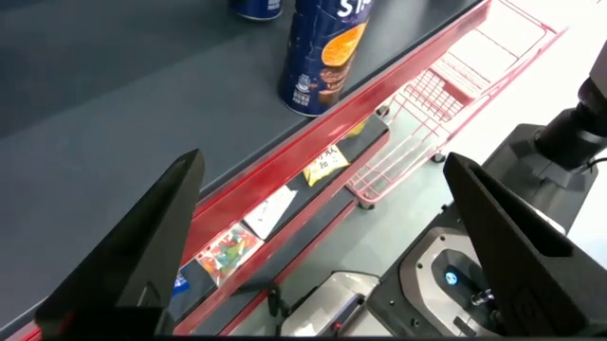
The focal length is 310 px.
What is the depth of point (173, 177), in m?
0.104
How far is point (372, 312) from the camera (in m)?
0.357
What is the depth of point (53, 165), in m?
0.243
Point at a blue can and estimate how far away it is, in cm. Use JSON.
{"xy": [329, 20], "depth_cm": 24.0}
